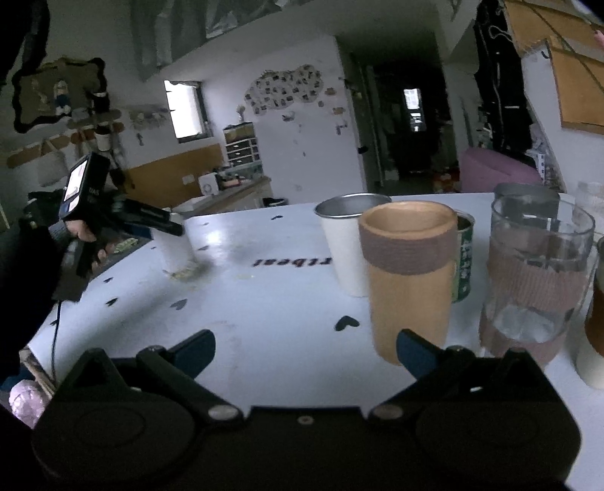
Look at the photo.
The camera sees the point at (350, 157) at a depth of 2.75 m.
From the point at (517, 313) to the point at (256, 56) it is 3.22 m.
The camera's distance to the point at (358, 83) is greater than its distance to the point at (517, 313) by 2.76 m.
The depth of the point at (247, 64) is 2.53 m.
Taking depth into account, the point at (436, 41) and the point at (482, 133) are 1.60 m apart.
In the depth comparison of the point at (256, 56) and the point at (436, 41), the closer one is the point at (436, 41).
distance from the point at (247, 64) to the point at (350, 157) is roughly 1.60 m
